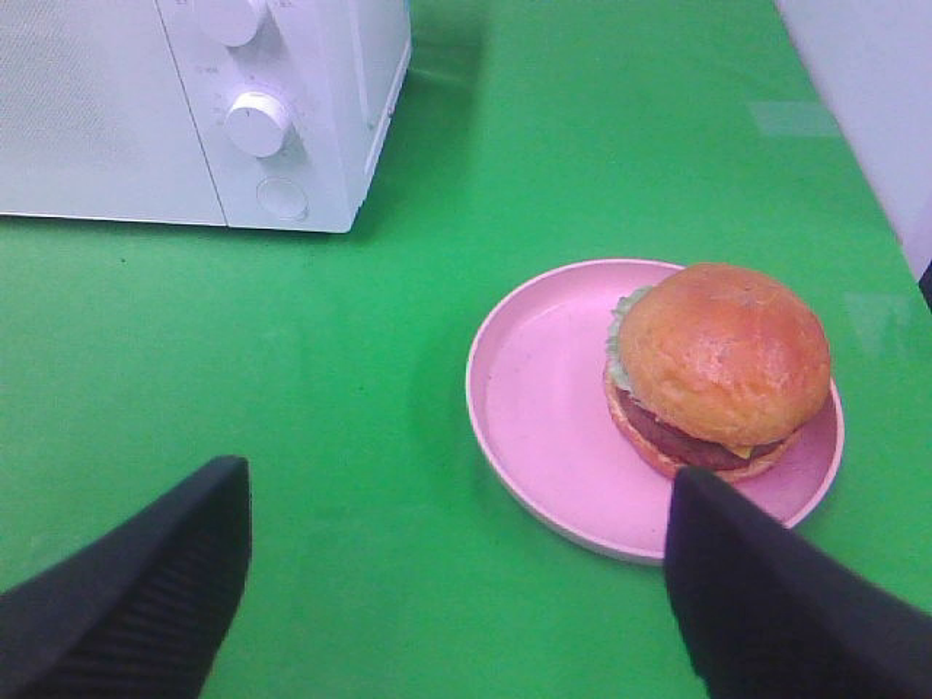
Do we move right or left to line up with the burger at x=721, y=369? right
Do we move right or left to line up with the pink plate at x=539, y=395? right
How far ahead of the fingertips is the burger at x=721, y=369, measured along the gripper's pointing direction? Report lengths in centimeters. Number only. 20.8
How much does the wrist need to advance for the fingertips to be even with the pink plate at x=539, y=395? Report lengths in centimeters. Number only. 29.6
